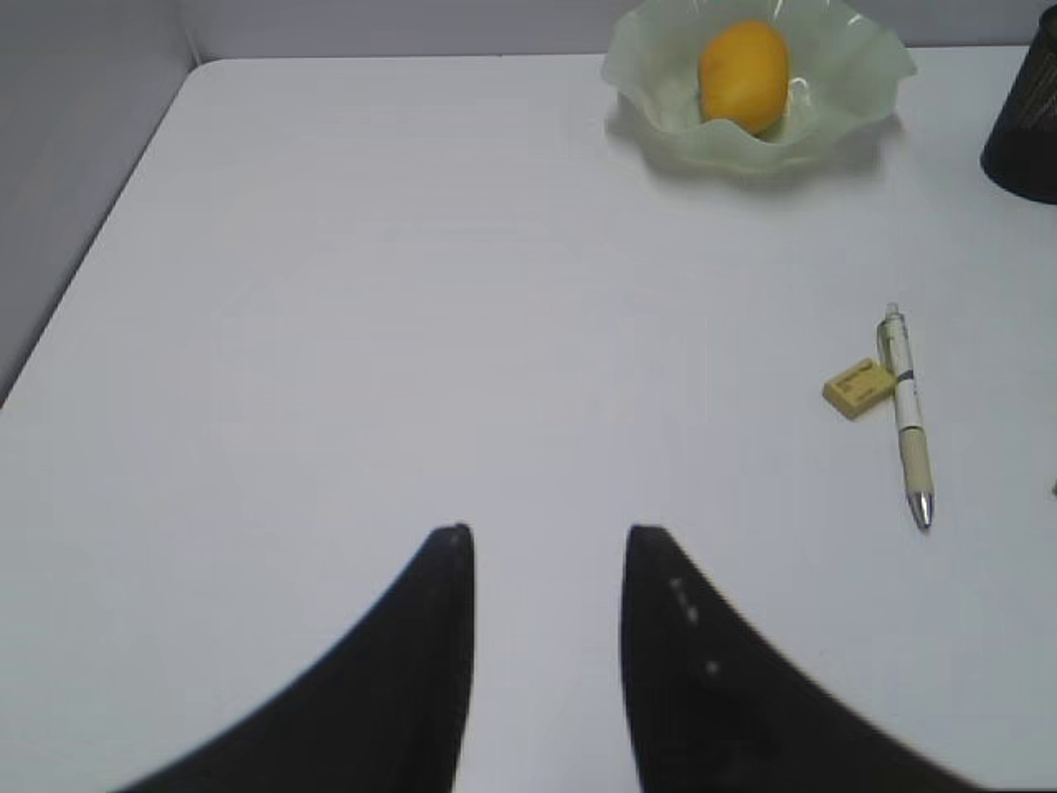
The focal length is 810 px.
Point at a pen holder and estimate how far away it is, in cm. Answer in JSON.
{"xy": [1018, 157], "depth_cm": 53.3}
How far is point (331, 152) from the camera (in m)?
0.60
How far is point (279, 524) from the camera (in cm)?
39.7
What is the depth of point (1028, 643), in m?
0.35
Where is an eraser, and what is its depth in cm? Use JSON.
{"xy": [856, 389], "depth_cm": 42.8}
